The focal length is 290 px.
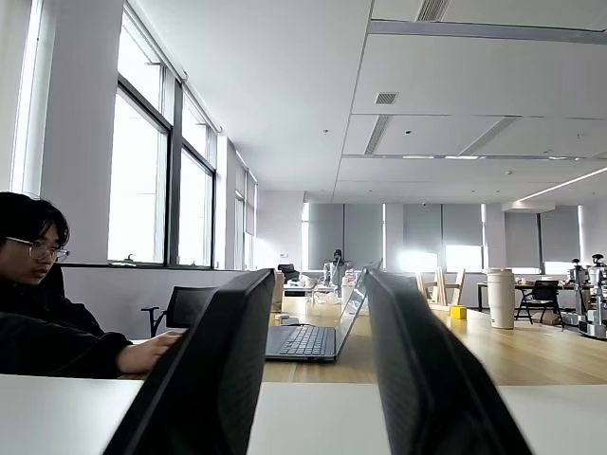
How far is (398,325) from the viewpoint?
65mm

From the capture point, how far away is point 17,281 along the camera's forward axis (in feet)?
2.448

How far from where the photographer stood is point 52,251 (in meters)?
0.778

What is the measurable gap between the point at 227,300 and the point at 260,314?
0.014 m

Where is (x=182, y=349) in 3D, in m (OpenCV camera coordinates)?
(-0.027, 0.022, 0.061)

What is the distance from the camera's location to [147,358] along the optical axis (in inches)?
19.22

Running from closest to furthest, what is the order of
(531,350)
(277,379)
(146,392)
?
1. (146,392)
2. (277,379)
3. (531,350)

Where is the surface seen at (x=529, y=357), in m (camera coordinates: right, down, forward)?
(0.472, 0.238, 0.618)

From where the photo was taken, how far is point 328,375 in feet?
1.569

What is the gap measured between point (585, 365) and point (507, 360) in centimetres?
14.2

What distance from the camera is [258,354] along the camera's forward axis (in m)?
0.080

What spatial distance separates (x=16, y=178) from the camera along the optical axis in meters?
1.376

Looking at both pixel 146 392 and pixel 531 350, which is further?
pixel 531 350

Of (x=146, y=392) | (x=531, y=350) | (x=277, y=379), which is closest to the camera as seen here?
(x=146, y=392)

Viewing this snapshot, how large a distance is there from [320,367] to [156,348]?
0.941 feet

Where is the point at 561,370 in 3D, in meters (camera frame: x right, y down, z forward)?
(0.473, 0.231, 0.535)

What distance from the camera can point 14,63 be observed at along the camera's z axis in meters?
1.328

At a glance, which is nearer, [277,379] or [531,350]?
[277,379]

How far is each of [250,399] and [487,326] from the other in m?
1.083

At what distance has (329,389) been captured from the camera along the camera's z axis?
41.4 centimetres

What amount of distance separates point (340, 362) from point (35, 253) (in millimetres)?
827

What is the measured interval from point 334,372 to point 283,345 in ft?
0.546

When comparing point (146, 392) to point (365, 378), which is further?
point (365, 378)
